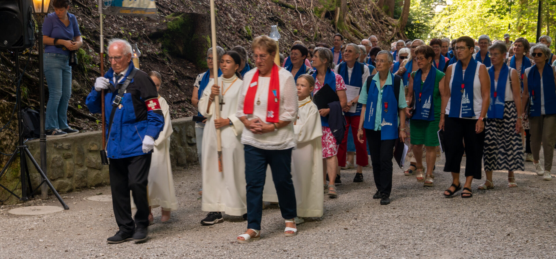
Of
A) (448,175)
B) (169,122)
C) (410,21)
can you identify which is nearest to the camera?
(169,122)

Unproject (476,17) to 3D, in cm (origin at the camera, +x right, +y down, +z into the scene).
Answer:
(1438, -807, 3941)

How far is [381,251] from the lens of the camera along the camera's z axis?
4.80 metres

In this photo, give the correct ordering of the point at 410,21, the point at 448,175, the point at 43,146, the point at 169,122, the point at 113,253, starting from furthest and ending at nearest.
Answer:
the point at 410,21 → the point at 448,175 → the point at 43,146 → the point at 169,122 → the point at 113,253

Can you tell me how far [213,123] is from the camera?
6.04 meters

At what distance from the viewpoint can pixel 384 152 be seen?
678cm

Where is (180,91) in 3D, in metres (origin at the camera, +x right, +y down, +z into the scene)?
(-2.22, -0.87, 12.34)

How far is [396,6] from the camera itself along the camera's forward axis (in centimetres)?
2953

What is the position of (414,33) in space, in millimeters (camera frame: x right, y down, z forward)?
(6911, -4856, 27484)

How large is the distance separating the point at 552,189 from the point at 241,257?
16.3ft

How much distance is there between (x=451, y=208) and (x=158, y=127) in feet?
11.6

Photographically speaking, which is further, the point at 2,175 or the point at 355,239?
the point at 2,175

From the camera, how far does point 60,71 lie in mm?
8188

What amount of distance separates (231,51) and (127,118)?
156 cm

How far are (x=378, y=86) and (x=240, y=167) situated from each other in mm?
2252

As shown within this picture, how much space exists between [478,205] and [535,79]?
11.1 feet

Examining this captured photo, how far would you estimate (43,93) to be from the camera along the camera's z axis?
7.17 m

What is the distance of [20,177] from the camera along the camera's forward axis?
278 inches

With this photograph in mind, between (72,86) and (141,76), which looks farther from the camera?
(72,86)

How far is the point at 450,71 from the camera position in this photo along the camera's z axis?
716cm

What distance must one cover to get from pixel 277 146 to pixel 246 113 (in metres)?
0.44

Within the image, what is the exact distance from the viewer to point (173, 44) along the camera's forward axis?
1334 cm

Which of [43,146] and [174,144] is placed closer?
[43,146]
